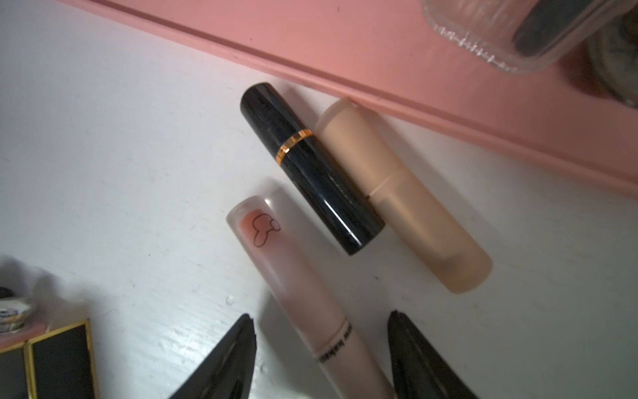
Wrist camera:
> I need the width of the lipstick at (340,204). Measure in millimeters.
19 mm
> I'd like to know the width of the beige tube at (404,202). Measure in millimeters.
19 mm
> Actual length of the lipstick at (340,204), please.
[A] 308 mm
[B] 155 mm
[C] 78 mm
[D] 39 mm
C
